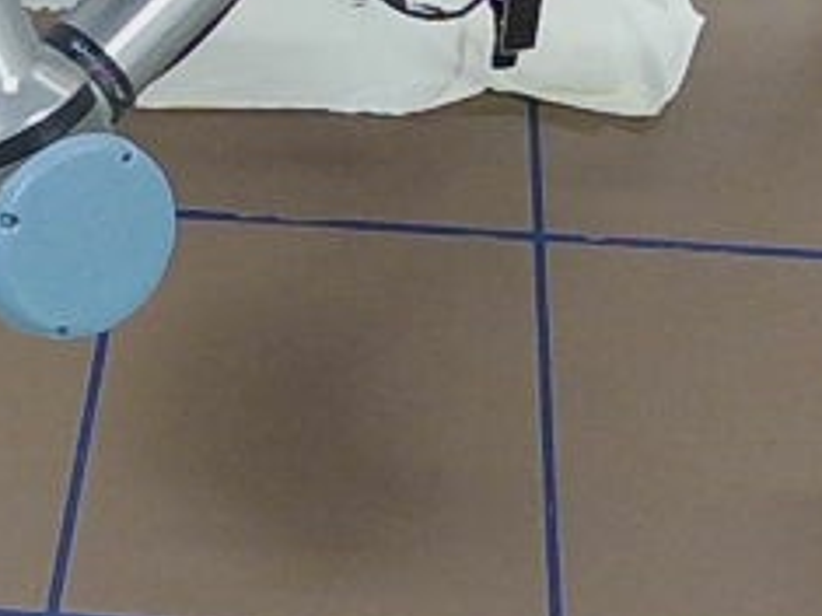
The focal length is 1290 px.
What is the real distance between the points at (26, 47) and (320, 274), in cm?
56.0
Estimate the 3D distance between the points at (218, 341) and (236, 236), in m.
0.119
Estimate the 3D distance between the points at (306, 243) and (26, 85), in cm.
56.8
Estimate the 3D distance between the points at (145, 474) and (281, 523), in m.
0.124
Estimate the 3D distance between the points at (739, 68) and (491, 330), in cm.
43.8
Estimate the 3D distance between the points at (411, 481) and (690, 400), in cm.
26.1
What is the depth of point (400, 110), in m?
1.326
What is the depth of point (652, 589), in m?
1.035
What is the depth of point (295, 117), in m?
1.316
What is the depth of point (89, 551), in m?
1.055
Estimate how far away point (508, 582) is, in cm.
103.7
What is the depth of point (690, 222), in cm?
124.8
